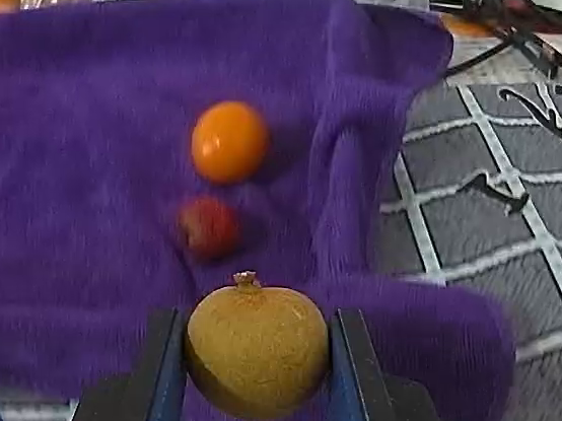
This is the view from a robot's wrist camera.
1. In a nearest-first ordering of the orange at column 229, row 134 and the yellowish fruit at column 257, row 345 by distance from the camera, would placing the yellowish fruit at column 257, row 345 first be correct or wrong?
Correct.
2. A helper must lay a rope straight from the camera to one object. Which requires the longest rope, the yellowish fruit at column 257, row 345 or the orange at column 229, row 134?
The orange.
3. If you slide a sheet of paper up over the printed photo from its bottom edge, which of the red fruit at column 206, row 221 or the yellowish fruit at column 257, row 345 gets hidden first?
The yellowish fruit.
